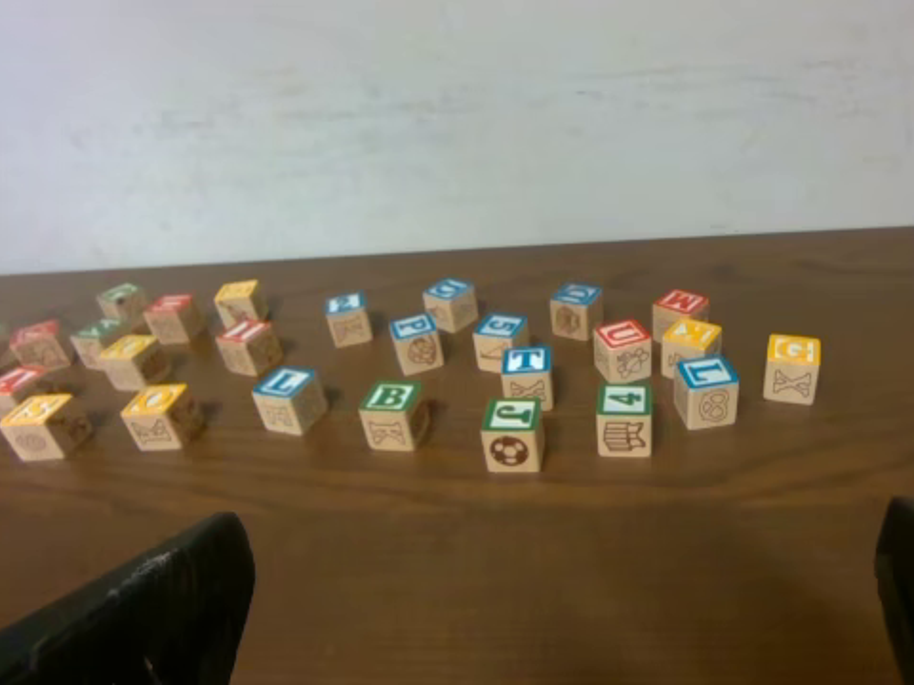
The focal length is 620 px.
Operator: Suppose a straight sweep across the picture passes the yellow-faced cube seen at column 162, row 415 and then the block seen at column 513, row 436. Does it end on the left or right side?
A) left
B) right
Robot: B) right
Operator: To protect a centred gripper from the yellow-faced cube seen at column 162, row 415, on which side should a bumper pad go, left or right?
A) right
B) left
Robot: B) left
